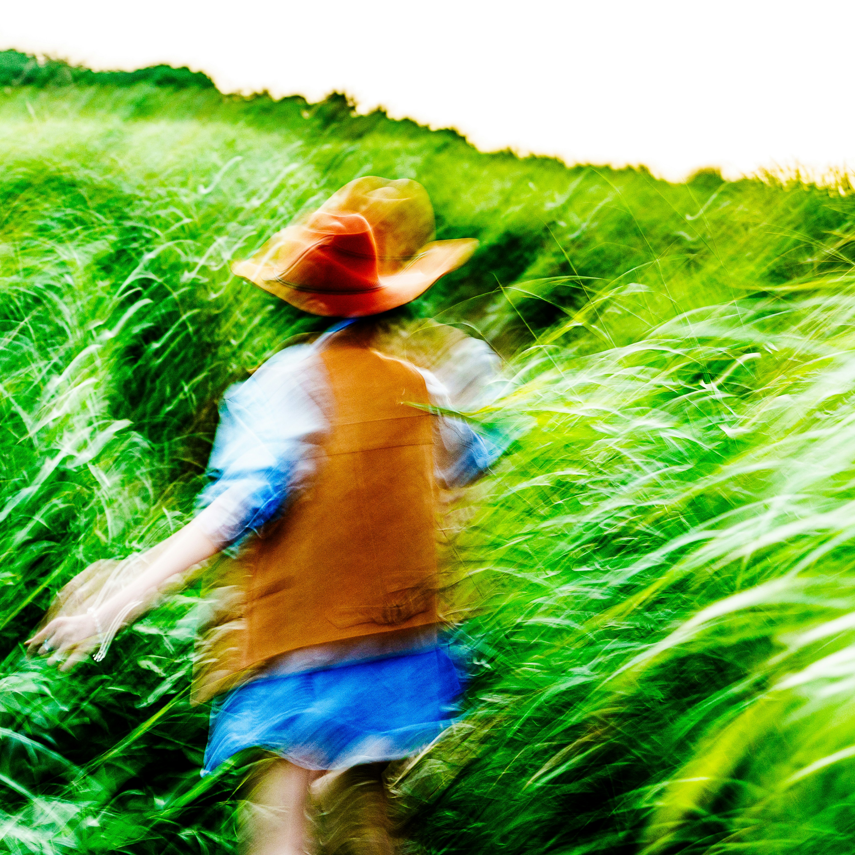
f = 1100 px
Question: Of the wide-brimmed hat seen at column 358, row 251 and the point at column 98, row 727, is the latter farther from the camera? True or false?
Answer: true

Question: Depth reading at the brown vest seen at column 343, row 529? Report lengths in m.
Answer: approx. 1.58 m

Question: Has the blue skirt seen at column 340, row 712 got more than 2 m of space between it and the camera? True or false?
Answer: false

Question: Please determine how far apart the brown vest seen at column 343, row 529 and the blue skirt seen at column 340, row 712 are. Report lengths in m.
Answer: approx. 0.27 m

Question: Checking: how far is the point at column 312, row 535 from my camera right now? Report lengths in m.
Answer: approx. 1.58 m

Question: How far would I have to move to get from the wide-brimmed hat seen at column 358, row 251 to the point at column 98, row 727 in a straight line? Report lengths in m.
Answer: approx. 1.08 m

